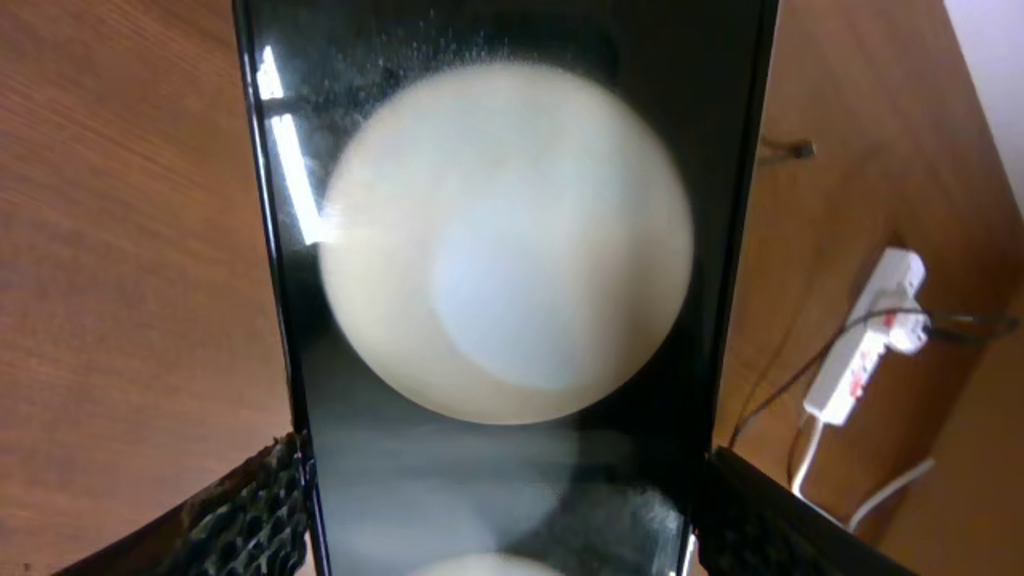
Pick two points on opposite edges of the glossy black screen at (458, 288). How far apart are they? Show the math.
True size: about 7.6 cm
Edges: (276, 288), (730, 288)
Size in pixels = 730 - 276 = 454 px
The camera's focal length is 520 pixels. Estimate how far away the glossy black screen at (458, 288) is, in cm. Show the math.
Distance from the camera = focal length * true size / size in pixels = 520 * 7.6 / 454 = 8.7 cm
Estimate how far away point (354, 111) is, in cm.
7.8
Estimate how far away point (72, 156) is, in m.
0.220
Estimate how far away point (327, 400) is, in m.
0.091
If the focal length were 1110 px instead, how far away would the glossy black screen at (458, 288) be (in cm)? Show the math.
Distance from the camera = focal length * true size / size in pixels = 1110 * 7.6 / 454 = 18.6 cm
